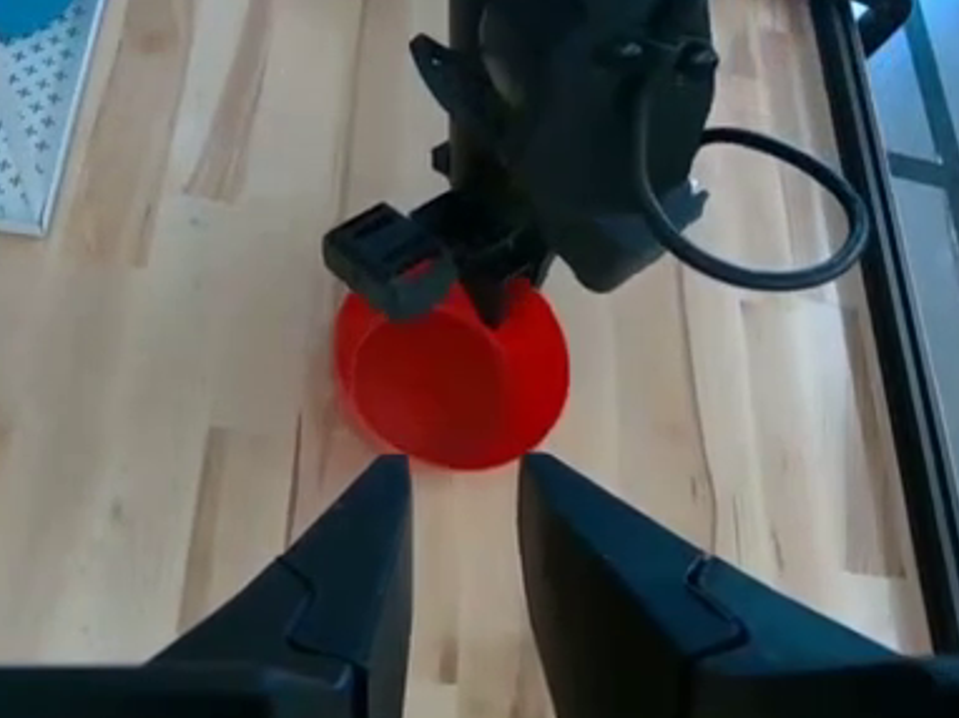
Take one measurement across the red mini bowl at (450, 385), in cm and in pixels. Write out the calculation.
Physical size ≈ 11.7 cm
Edges: (341, 387), (569, 370)
Apparent size = √((569 − 341)² + (387 − 370)²) = 229 px
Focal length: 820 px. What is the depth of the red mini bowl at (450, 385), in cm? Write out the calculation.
Distance = focal length × physical size ÷ apparent size = 820 × 11.7 ÷ 229 = 41.9 cm
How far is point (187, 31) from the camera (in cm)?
49.0
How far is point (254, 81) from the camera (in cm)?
48.8
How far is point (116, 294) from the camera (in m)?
0.417
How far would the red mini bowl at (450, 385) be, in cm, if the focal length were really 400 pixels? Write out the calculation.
Distance = focal length × physical size ÷ apparent size = 400 × 11.7 ÷ 229 = 20.4 cm
